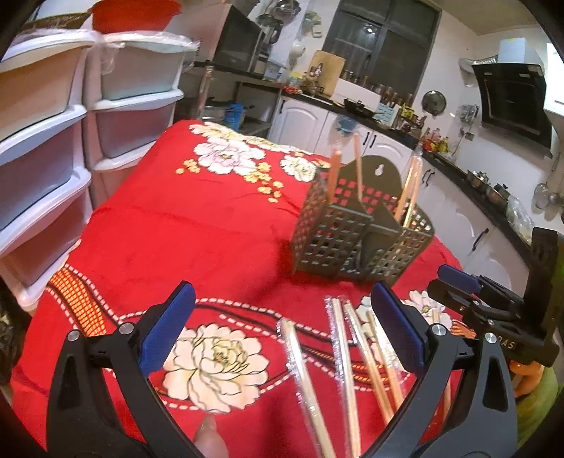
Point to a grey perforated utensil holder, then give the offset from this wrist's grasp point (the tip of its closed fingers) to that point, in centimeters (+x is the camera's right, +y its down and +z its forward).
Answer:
(360, 236), offset (9.3, -2.1, 11.4)

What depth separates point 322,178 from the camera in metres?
0.234

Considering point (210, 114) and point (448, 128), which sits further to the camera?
point (448, 128)

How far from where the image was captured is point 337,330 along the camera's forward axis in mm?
216

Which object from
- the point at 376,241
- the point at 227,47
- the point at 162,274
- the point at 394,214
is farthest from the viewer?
the point at 227,47

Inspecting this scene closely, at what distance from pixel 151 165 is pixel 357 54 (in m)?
2.518

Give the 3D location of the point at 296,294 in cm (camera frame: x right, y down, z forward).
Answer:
(1.8, 8.3, 24.7)

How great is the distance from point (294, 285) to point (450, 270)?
0.188 meters

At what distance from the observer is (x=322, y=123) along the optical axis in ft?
5.438

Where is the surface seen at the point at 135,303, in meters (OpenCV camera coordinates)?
(-0.144, 0.078, 0.170)

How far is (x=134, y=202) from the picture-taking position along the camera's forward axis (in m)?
0.275

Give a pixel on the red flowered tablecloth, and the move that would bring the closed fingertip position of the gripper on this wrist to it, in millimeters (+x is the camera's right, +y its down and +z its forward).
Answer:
(183, 229), offset (-130, -28, 139)

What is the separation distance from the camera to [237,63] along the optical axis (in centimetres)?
76.1

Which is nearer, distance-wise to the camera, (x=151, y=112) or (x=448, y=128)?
(x=151, y=112)

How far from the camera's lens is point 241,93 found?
1629mm

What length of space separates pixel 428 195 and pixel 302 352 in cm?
149.0

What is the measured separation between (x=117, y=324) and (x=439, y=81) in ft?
9.409

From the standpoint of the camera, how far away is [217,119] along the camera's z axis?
80.9 centimetres

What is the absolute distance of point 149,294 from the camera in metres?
0.185
